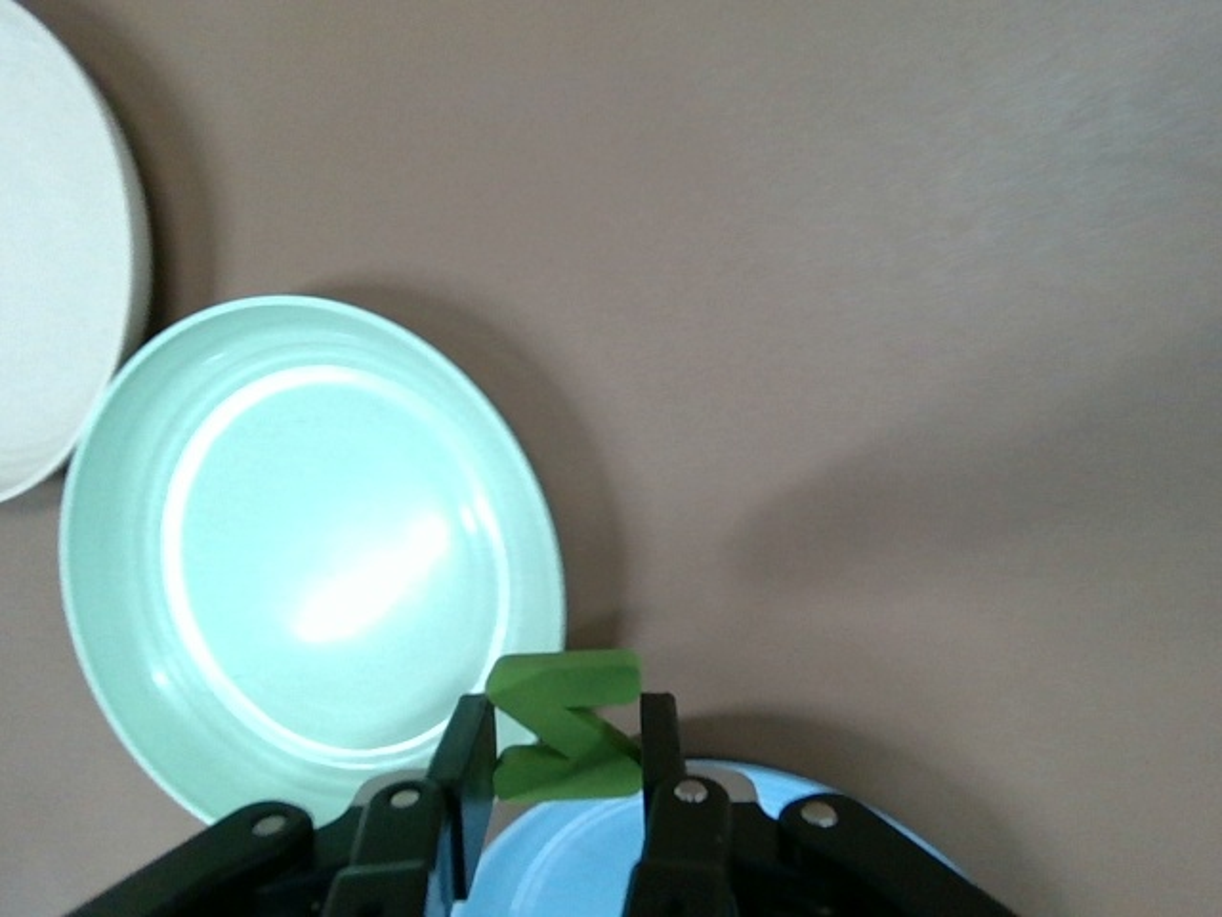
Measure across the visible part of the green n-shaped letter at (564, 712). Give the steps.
Real size ≈ 3.0 cm
Opposite edges: (561, 654), (570, 797)
Apparent size = √((570 − 561)² + (797 − 654)²) = 143 px
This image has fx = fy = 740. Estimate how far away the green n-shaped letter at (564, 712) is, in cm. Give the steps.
Distance from the camera = focal length × real size ÷ apparent size = 740 × 3.0 ÷ 143 = 15.5 cm
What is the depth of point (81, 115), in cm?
27.7
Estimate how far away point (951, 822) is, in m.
0.23
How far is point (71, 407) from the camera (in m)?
0.30
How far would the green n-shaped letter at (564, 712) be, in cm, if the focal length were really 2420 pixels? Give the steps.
Distance from the camera = focal length × real size ÷ apparent size = 2420 × 3.0 ÷ 143 = 50.8 cm
